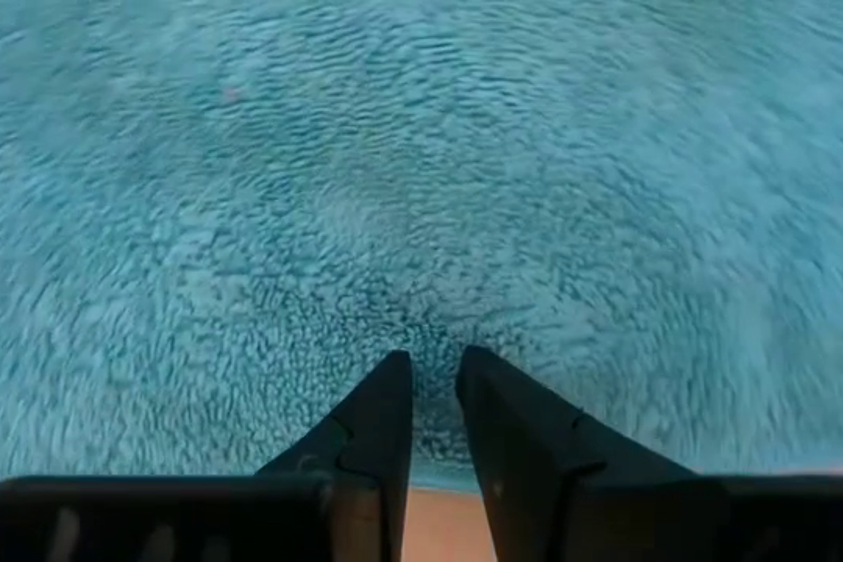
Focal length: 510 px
### The towel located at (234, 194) is the target. How far do I shift sideways and vertically to align?
a. right: 1.7 inches, then down: 1.4 inches
b. right: 1.7 inches, then up: 1.4 inches
c. left: 1.7 inches, then down: 1.4 inches
d. left: 1.7 inches, then up: 1.4 inches
d

### 1 inch forward along the gripper axis — would that still leave it short of the towel?
a. No
b. Yes
a

